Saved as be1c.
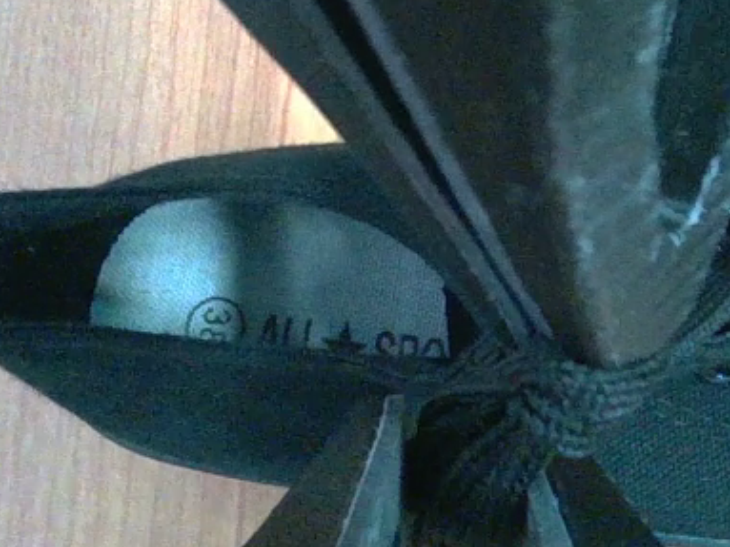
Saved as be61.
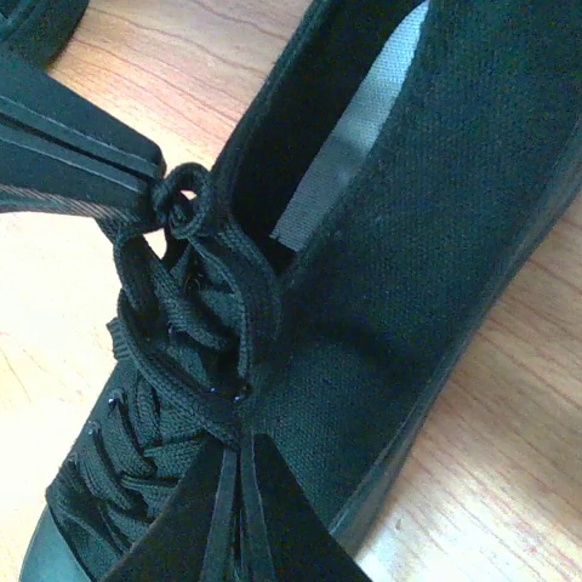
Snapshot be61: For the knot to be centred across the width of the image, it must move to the right.
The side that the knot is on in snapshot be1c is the right.
